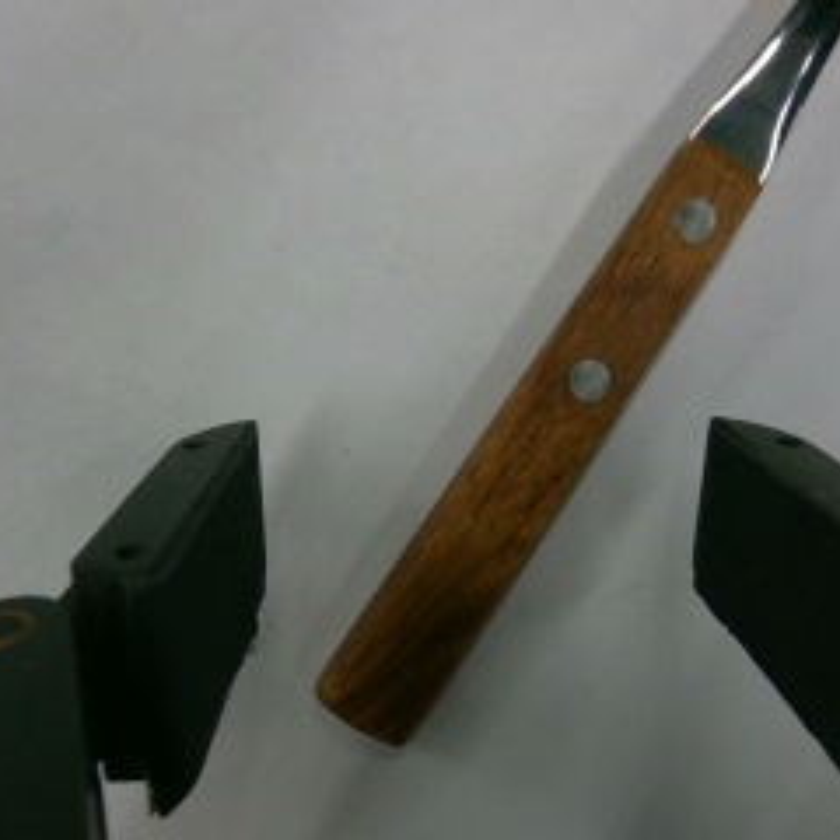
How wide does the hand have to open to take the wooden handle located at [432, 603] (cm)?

1.5 cm

